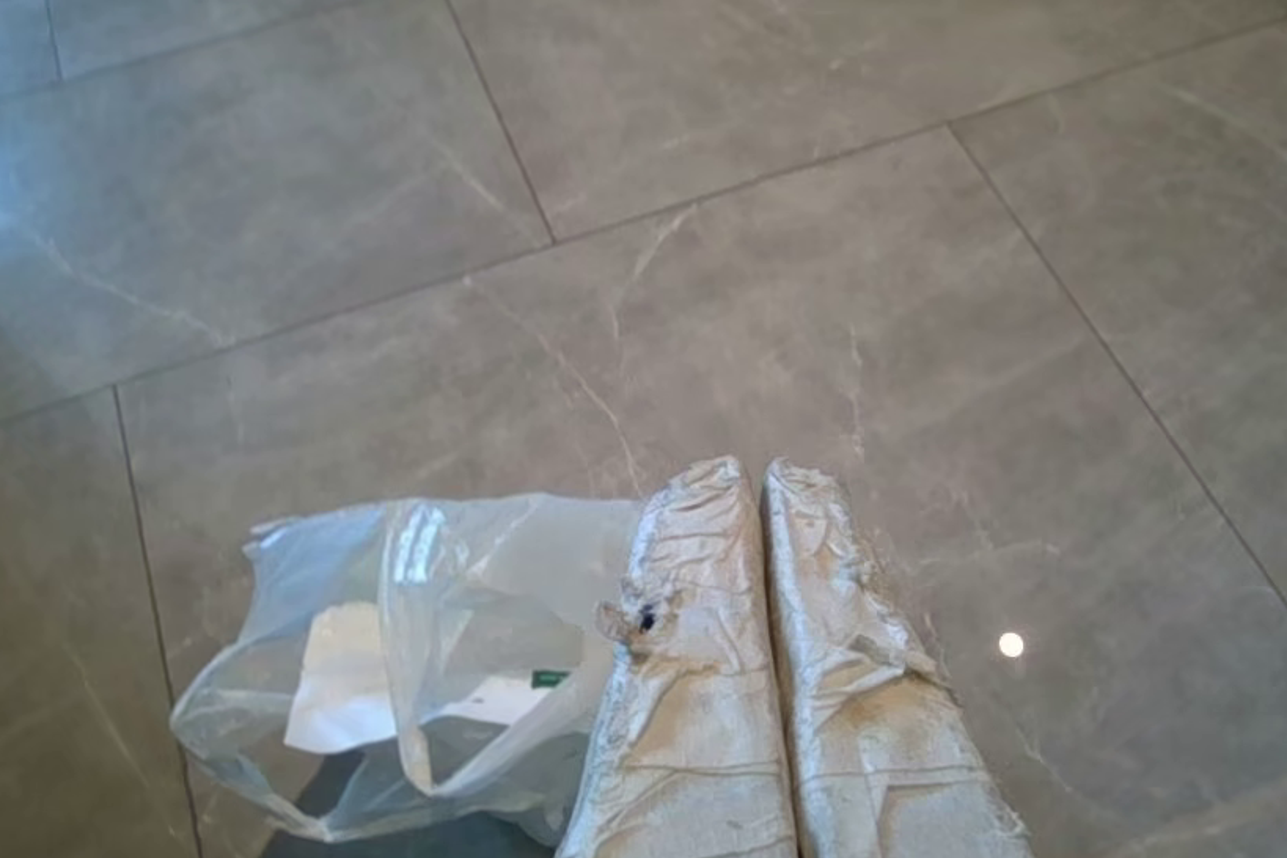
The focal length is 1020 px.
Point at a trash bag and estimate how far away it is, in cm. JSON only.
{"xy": [415, 660], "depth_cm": 52.1}
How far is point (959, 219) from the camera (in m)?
0.96
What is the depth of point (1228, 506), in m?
0.82
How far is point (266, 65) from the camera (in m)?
1.07
